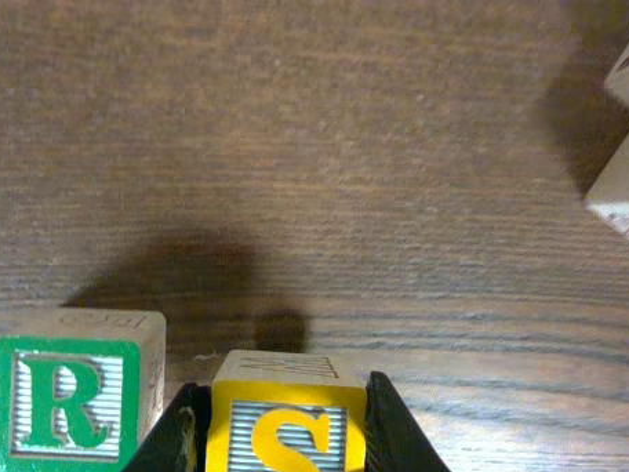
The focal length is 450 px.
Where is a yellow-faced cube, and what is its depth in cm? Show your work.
Pixel: (287, 439)
Opposite edges: (211, 423), (362, 426)
Apparent size = √((362 - 211)² + (426 - 423)²) = 151 px
Real size ≈ 2.8 cm
Depth = focal length × real size / apparent size = 450 × 2.8 / 151 = 8.3 cm
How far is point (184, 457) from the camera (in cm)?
7.0
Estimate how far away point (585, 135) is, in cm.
12.7
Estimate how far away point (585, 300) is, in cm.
12.9
